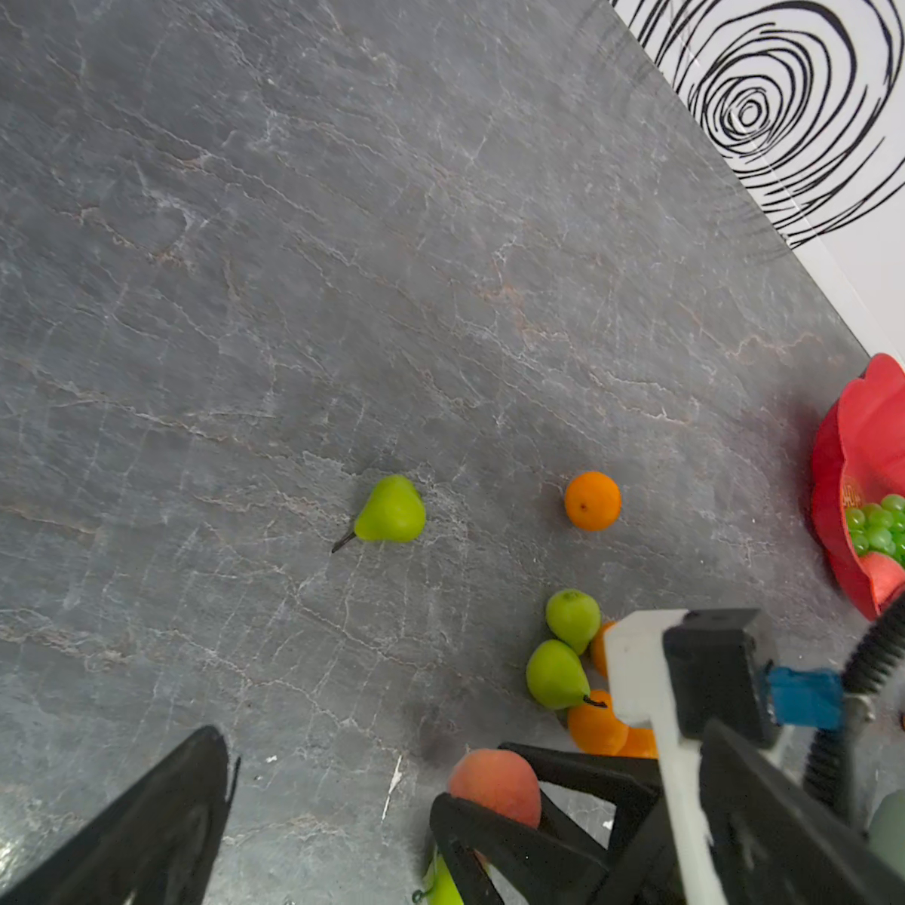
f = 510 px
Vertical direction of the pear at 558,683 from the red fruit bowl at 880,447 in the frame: down
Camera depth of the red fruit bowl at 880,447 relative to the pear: farther.
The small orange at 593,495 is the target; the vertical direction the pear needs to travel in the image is up.
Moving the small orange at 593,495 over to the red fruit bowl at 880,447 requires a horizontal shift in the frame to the right.
